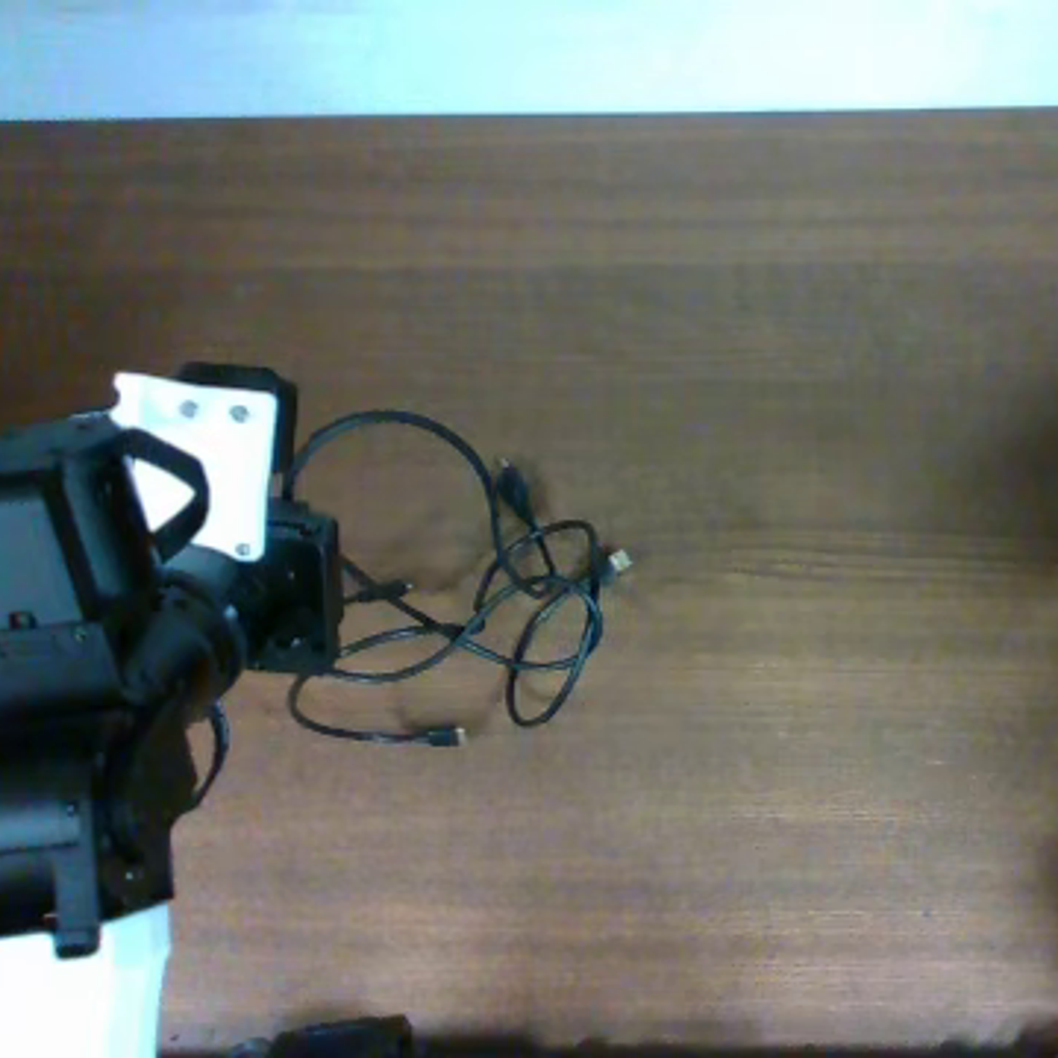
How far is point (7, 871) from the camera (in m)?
0.394
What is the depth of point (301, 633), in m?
0.570
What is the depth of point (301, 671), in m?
0.577
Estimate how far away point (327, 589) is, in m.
0.561
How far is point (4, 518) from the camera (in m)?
0.422
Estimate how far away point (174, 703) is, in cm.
45.2
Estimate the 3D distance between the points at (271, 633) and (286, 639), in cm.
0.7
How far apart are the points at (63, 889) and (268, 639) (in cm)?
18.6
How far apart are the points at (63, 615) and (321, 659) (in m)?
0.147
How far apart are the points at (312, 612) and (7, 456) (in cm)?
14.9
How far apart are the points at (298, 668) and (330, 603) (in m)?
0.035
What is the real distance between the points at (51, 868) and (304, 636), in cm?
18.5
